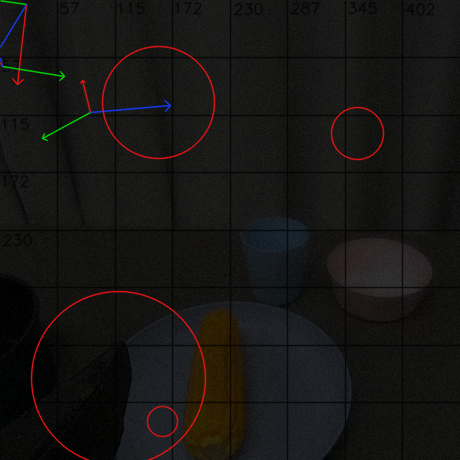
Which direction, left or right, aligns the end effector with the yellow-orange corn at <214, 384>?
left

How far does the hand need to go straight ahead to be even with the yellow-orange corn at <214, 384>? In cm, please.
21.4

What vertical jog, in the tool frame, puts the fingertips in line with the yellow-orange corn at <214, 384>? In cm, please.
down by 23.1

